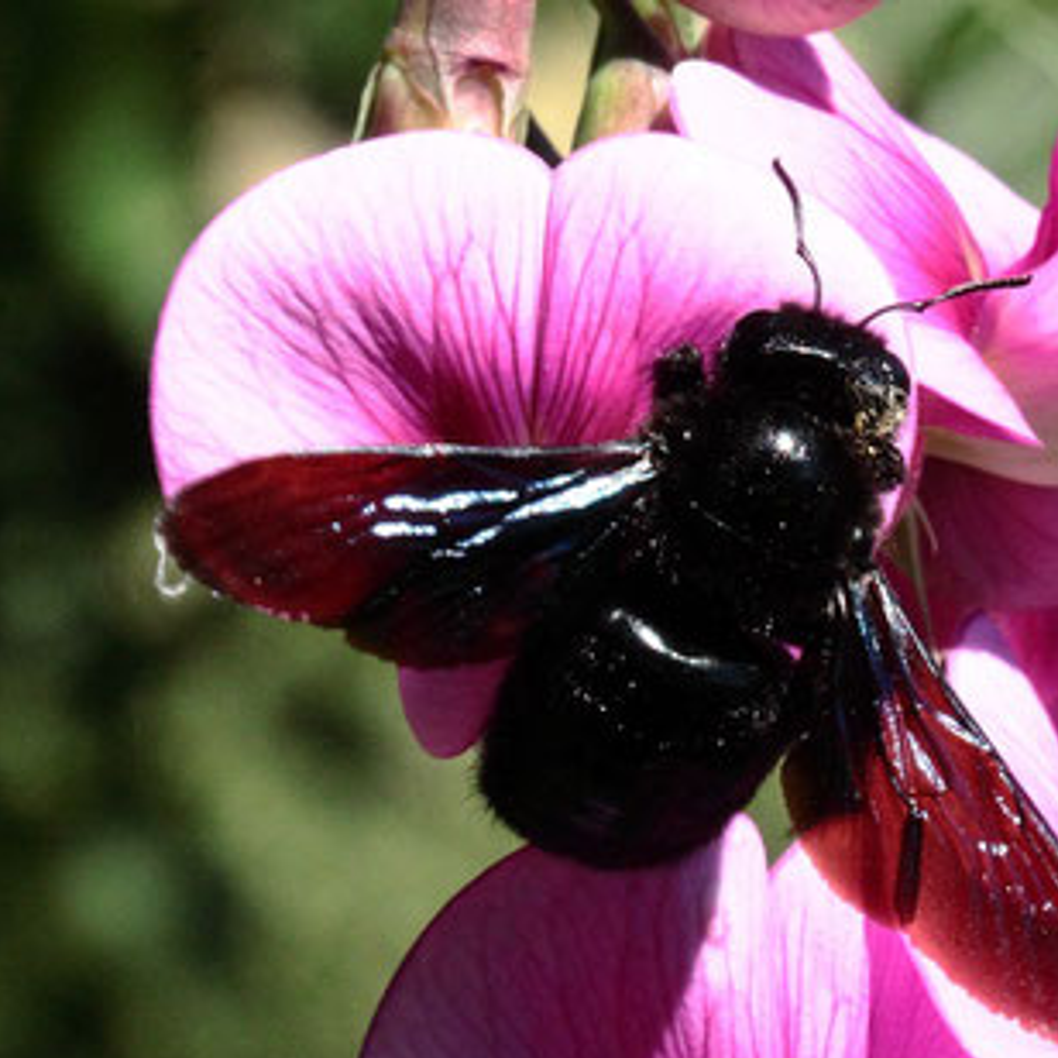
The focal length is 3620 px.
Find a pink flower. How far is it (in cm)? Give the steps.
Location: (468, 310)
Opposite edges: (152, 393), (846, 228)
Span in pixels = √((846 - 152)² + (393 - 228)²) = 713 px
Real span ≈ 2.6 cm
Depth = focal length · real span / span in pixels = 3620 · 2.6 / 713 = 13.2 cm
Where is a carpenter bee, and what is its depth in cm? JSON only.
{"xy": [692, 640], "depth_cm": 13.3}
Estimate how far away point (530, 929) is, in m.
0.139
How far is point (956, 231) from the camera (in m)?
0.147
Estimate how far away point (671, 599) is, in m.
0.133
